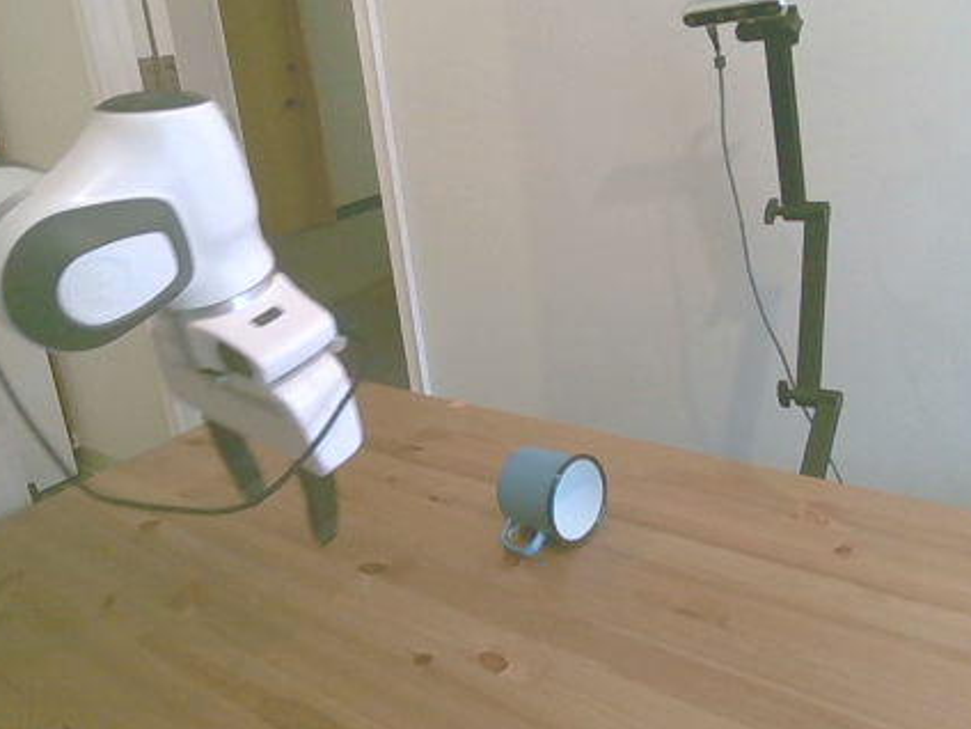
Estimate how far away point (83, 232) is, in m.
0.496
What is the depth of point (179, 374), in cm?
69.0
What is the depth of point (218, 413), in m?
0.673
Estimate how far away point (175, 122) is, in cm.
53.8
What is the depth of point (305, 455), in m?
0.606
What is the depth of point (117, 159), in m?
0.526
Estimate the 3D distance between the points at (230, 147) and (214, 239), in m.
0.059
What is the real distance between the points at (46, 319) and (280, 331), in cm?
14.0
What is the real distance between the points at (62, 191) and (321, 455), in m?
0.228
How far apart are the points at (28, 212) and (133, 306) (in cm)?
7.7
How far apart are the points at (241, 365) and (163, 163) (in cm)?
13.6
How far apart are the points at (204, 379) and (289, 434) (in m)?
0.095
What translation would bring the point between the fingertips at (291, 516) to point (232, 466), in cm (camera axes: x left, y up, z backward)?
4.9, 3.9, -0.7
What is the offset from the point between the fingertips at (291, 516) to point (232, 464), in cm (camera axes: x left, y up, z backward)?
4.8, 4.1, -0.5
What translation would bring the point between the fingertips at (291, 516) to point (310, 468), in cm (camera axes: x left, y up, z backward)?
-2.7, 5.6, 8.0
